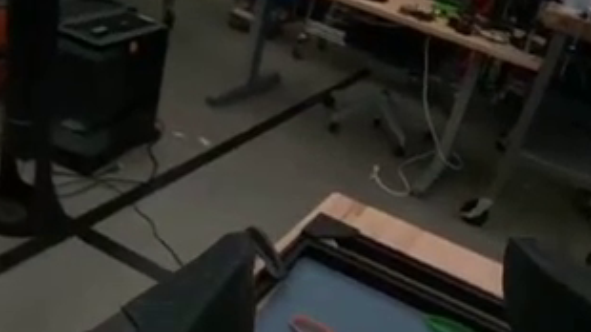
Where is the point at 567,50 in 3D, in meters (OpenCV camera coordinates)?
(1.089, -0.462, 2.398)

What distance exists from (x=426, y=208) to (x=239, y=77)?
1.569 m

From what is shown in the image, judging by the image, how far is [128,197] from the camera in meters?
2.356

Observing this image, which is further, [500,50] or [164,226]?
[500,50]

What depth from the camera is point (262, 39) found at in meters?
3.458

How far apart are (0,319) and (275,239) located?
964mm

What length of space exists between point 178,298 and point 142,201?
2.352m

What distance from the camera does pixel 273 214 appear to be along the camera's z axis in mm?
2472

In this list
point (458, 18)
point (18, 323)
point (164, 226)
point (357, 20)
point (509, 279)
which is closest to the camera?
point (509, 279)

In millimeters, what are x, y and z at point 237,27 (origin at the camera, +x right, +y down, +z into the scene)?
(-428, -1038, 4647)

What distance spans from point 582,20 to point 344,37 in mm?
1467

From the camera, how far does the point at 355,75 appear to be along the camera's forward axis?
4187 millimetres

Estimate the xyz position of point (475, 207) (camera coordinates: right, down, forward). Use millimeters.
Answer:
(815, 184, 2741)

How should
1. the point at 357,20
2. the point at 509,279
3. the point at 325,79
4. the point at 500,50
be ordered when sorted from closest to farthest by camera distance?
the point at 509,279
the point at 500,50
the point at 357,20
the point at 325,79

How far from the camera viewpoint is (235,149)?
290.2cm

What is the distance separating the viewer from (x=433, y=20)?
275.4cm

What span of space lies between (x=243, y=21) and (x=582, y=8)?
2739 millimetres

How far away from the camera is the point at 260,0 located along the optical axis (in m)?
3.342

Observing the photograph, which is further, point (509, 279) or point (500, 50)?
point (500, 50)

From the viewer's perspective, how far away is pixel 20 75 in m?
1.872

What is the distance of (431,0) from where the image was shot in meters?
3.061

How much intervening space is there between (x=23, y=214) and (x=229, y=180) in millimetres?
846

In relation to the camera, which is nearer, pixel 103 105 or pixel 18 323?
pixel 18 323
